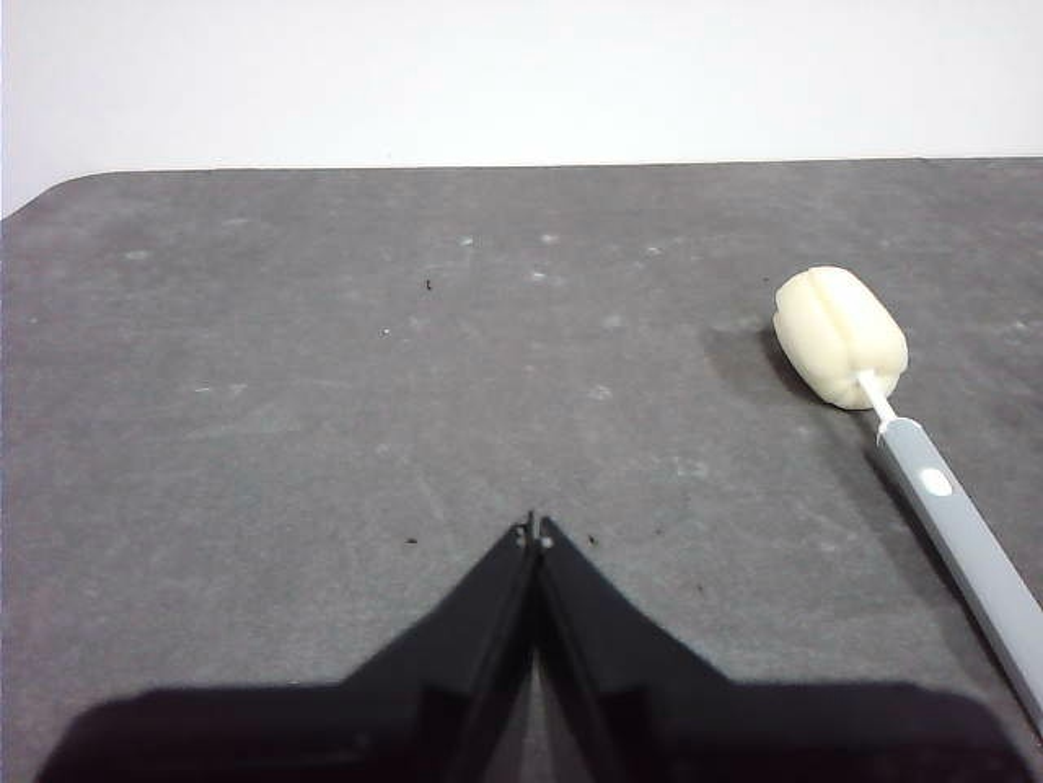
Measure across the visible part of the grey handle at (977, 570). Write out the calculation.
Actual span ≈ 1.9 cm
Edge pixels: (959, 582), (1005, 555)
Span in pixels = √((1005 − 959)² + (582 − 555)²) = 53 px
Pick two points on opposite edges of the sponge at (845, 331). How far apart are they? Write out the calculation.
Actual span ≈ 5.2 cm
Edge pixels: (795, 368), (882, 305)
Span in pixels = √((882 − 795)² + (368 − 305)²) = 107 px
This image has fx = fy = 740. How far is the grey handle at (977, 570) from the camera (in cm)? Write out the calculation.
Distance from the camera = focal length × actual span ÷ span in pixels = 740 × 1.9 ÷ 53 = 26.5 cm
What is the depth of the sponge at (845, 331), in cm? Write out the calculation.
Distance from the camera = focal length × actual span ÷ span in pixels = 740 × 5.2 ÷ 107 = 36.0 cm
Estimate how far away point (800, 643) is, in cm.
25.7
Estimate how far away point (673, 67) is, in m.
0.69
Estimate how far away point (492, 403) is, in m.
0.38
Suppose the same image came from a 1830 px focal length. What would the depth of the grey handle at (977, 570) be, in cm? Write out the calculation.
Distance from the camera = focal length × actual span ÷ span in pixels = 1830 × 1.9 ÷ 53 = 65.6 cm
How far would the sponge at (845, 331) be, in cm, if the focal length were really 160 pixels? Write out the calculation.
Distance from the camera = focal length × actual span ÷ span in pixels = 160 × 5.2 ÷ 107 = 7.8 cm
